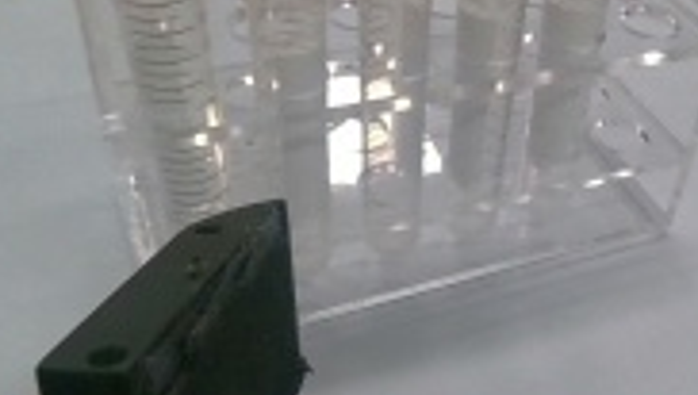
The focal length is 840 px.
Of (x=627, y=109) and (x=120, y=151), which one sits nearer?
(x=120, y=151)

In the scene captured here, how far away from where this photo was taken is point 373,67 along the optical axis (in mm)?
194

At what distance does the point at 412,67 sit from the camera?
193 mm

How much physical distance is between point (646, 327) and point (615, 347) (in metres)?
0.013

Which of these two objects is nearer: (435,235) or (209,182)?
(209,182)

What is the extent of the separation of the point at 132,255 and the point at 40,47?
12.1 cm

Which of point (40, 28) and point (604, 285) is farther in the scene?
point (40, 28)

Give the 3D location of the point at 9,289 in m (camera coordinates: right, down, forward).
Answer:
(-0.088, 0.025, 0.244)

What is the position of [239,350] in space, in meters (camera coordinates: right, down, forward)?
(-0.010, 0.014, 0.081)

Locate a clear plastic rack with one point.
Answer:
(627, 143)

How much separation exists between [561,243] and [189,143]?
0.115 m

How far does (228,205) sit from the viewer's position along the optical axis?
0.200 m

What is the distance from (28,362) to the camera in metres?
0.224

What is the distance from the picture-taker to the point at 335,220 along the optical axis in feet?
0.701

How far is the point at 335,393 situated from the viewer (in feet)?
0.694

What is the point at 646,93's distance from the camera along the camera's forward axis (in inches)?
8.20

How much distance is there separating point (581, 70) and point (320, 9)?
0.066m

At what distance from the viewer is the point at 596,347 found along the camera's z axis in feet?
0.717
